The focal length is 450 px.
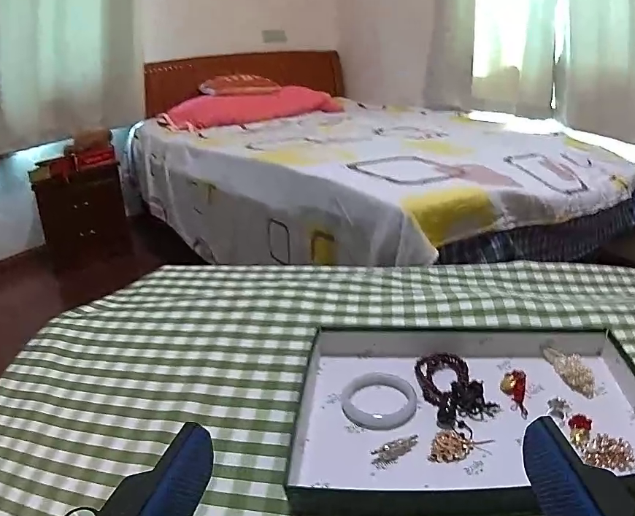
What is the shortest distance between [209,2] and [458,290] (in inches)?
100.74

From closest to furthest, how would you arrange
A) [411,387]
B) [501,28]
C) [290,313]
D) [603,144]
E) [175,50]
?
1. [411,387]
2. [290,313]
3. [603,144]
4. [501,28]
5. [175,50]

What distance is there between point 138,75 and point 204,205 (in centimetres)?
125.0

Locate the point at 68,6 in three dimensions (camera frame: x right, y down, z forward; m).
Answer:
(-1.361, -1.368, 1.846)

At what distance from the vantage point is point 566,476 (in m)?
0.08

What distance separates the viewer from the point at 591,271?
65.6cm

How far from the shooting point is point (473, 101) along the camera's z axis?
80.70 inches

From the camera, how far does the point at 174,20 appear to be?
90.49 inches

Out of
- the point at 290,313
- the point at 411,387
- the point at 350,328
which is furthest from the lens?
the point at 290,313

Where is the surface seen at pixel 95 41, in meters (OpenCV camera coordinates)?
(-1.222, -1.188, 2.007)

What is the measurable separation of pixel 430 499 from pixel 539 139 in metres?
1.64

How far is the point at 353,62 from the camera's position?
2.87 meters

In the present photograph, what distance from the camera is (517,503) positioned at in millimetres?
261

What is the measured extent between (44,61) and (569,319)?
2.52 meters

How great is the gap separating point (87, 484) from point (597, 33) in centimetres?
209.1

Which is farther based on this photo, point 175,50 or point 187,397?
point 175,50

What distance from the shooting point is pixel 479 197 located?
2.672ft

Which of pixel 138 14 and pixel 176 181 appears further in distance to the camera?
pixel 138 14

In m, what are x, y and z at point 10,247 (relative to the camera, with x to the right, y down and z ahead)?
(-1.739, -0.114, 2.094)

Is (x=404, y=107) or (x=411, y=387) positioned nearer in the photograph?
(x=411, y=387)

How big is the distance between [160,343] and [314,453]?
261mm

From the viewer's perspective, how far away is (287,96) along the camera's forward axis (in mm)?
2346

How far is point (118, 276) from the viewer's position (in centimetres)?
194.0
